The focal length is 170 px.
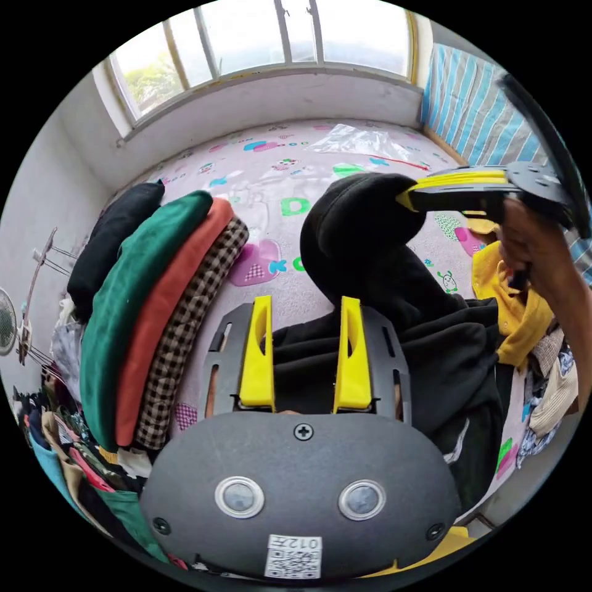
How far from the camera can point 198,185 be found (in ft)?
1.95

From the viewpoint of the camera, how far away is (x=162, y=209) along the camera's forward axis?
26.4 cm

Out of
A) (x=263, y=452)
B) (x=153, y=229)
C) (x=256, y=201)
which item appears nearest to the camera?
(x=263, y=452)

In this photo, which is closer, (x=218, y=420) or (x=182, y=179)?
(x=218, y=420)

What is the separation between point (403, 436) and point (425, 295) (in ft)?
1.01

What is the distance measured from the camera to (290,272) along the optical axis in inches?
14.61

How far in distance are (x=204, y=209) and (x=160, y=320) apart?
20.9cm

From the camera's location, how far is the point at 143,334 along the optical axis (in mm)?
206

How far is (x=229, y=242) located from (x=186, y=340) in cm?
21.4

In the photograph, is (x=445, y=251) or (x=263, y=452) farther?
(x=445, y=251)

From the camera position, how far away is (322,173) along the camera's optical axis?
20.12 inches

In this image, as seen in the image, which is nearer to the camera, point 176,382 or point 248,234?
point 176,382

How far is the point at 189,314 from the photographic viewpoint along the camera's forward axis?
0.28 m

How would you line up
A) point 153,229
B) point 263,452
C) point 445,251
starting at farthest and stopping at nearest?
1. point 445,251
2. point 153,229
3. point 263,452

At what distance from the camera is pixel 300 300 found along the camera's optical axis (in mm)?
345

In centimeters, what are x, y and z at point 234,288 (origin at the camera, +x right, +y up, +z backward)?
(-14.1, 2.9, -36.9)

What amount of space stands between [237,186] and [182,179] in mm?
472

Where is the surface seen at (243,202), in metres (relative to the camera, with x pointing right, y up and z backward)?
(-0.177, 0.318, -0.489)

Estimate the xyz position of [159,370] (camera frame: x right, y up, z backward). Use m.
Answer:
(-0.250, -0.124, -0.237)

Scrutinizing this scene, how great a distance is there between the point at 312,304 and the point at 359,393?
278 millimetres

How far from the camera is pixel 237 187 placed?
0.54 metres

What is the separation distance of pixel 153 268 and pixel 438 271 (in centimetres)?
58.3

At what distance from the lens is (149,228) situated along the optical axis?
8.78 inches
